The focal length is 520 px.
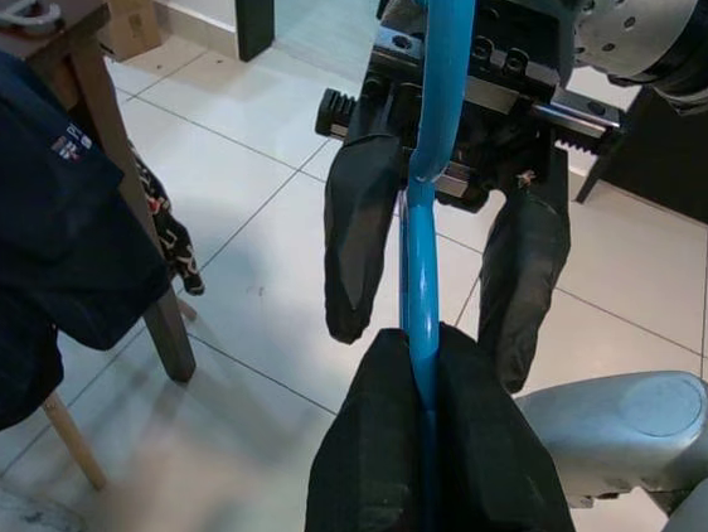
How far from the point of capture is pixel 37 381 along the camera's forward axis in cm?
50.4

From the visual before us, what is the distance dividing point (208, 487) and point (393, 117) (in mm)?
863

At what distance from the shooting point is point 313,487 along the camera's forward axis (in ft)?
0.224

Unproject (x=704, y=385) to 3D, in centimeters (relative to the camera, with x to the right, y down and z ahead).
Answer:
(25.3, 8.6, 36.0)

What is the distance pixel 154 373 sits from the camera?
951 mm

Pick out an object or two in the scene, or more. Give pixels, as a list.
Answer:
- hanger [422,251]

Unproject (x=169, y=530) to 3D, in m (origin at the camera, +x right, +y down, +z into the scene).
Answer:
(-0.295, 0.423, 0.827)

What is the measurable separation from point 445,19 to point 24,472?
3.366 feet

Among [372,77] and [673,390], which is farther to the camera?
[673,390]

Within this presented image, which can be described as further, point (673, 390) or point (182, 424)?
point (182, 424)

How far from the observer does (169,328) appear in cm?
80.5

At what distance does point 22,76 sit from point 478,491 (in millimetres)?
453

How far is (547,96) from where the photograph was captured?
15.1 cm

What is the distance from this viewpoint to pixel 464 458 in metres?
0.065

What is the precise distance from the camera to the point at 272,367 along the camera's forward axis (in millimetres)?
1003

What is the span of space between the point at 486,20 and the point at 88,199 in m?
0.370

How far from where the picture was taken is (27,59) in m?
0.425

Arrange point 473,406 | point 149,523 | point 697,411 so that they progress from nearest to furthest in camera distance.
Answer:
point 473,406
point 697,411
point 149,523
